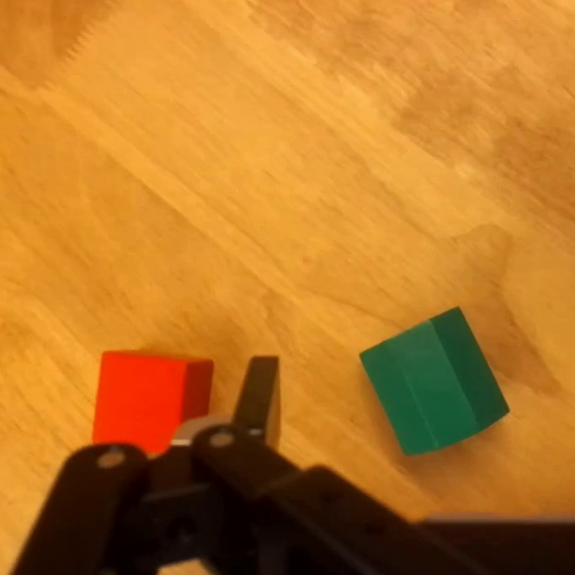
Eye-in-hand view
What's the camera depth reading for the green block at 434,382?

193mm.

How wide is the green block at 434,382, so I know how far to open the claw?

37mm.

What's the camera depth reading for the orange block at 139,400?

217mm.

